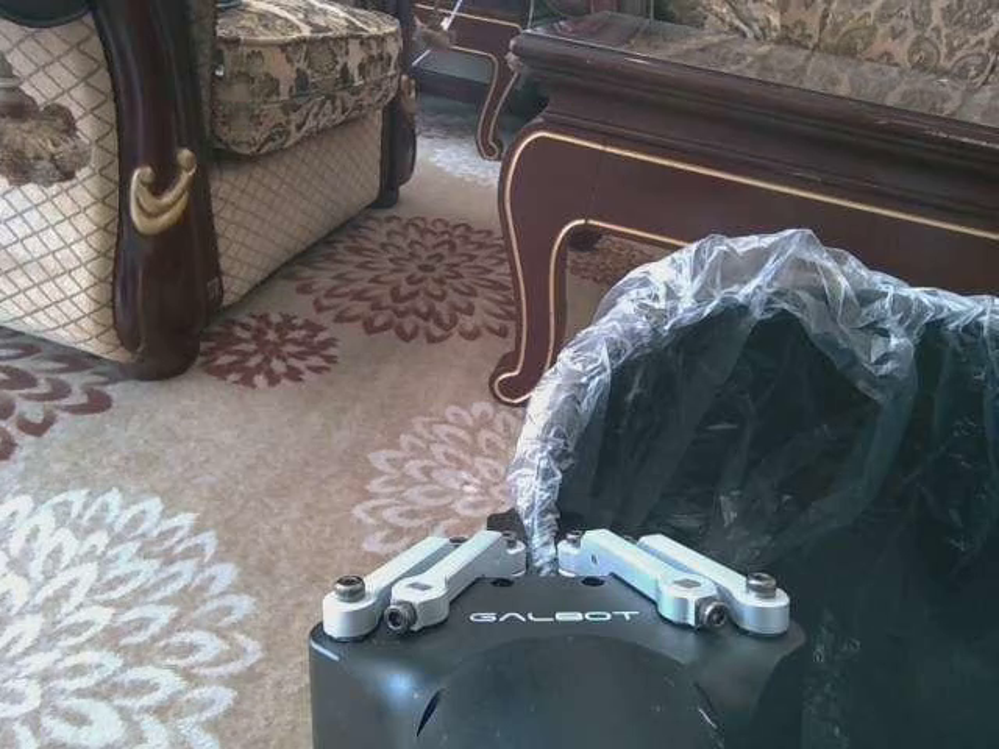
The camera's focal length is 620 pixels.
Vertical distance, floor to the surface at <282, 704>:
0.000 m.
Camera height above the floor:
0.588 m.
